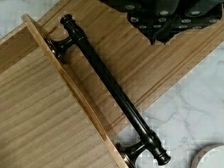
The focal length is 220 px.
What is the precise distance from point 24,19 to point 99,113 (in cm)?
21.1

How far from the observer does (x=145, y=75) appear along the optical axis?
43.5cm

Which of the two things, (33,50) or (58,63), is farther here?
(33,50)

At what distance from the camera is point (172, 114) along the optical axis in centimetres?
43.5

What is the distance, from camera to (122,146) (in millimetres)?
355

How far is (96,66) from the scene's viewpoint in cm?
38.0

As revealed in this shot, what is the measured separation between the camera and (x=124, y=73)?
1.442 ft

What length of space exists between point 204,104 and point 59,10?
0.36 meters

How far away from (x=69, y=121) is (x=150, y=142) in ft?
0.56

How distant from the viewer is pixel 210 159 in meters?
0.38

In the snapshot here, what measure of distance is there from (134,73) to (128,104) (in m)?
0.09

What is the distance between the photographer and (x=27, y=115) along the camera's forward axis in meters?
0.45

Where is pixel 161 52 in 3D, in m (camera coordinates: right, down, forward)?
(0.100, -0.065, 0.436)

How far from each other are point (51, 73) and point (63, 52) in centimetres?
7.6

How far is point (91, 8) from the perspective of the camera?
45.6 centimetres

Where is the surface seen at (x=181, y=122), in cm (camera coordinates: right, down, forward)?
(13.8, 7.8, 43.2)

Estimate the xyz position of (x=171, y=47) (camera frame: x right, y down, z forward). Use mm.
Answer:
(120, -74, 435)

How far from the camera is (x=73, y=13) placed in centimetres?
46.1

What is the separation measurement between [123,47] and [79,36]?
4.08 inches
